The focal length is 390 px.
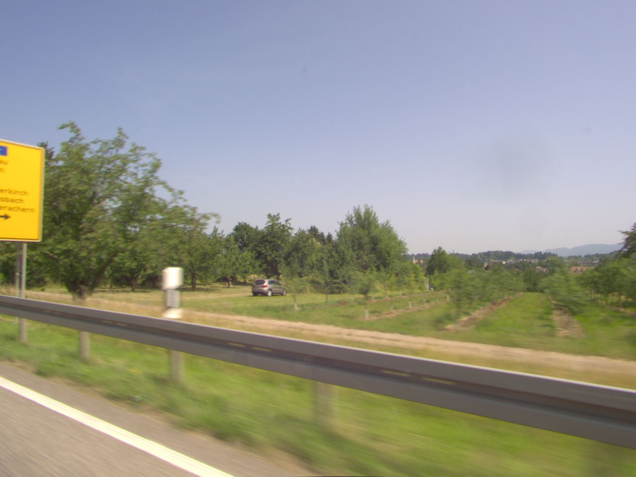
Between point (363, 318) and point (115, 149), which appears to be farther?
point (363, 318)

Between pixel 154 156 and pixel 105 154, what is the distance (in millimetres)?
2589

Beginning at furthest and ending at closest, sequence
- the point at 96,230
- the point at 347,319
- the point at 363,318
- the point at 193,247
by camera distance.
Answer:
the point at 193,247 → the point at 363,318 → the point at 347,319 → the point at 96,230

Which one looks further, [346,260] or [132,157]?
[346,260]

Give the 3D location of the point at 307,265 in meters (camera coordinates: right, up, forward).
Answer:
(-1.60, -4.03, 59.53)

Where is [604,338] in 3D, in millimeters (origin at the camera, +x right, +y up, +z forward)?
(12569, -4225, 16392)

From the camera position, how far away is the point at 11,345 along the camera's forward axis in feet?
19.8

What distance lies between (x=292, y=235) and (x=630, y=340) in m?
44.6

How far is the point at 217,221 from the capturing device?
14381 millimetres

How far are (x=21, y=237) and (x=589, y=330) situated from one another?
78.2 ft

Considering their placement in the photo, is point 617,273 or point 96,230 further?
point 617,273

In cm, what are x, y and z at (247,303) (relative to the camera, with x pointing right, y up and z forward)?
(-499, -448, 2811)

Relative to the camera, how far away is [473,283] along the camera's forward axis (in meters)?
21.6

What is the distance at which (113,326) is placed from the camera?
199 inches

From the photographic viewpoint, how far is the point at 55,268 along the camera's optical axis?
15.3 meters

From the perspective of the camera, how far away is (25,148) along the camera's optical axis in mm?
11506

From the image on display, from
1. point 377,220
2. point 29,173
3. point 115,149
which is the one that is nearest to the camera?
point 29,173

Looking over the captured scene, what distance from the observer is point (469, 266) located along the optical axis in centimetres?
1834

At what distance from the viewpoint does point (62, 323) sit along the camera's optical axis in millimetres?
5635

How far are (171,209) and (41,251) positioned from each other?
186 inches

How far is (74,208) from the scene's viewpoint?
48.4 feet

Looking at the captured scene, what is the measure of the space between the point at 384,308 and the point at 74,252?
63.1ft

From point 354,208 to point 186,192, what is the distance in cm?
4740
